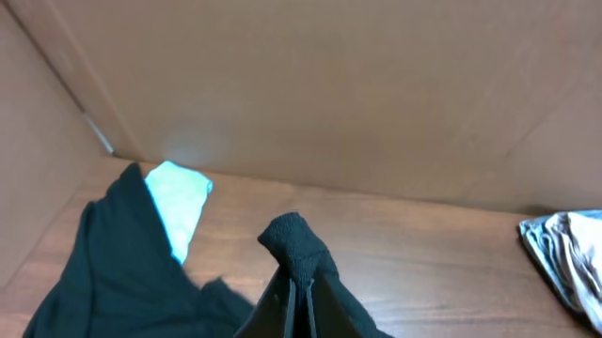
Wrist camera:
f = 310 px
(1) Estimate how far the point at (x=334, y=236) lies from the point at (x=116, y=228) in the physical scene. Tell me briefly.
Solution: approx 18.1 inches
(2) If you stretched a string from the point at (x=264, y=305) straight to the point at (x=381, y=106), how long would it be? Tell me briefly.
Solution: About 20.0 inches.
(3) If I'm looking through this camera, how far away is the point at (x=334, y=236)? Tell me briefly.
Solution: I'd say 27.1 inches.
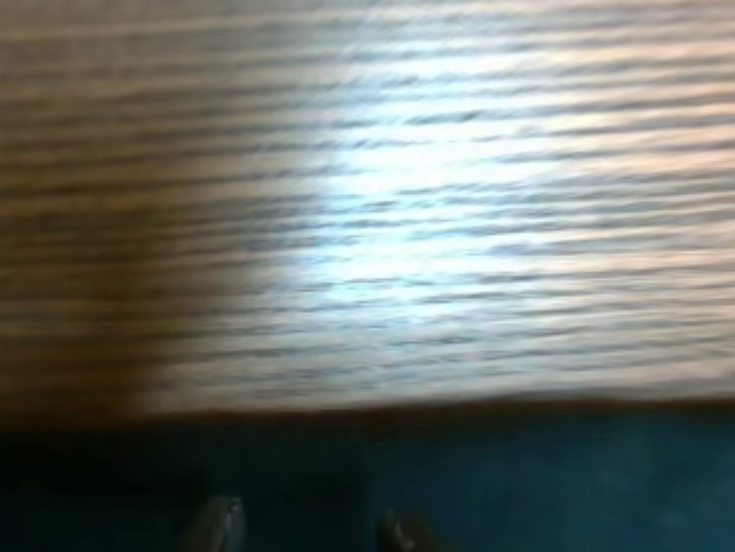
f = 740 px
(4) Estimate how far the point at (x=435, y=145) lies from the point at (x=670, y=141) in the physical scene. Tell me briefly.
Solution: approx 1.7 inches
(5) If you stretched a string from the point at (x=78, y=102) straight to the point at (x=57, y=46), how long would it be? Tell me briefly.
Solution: About 0.4 inches.
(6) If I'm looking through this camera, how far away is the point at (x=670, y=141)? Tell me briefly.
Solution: I'd say 5.3 inches.
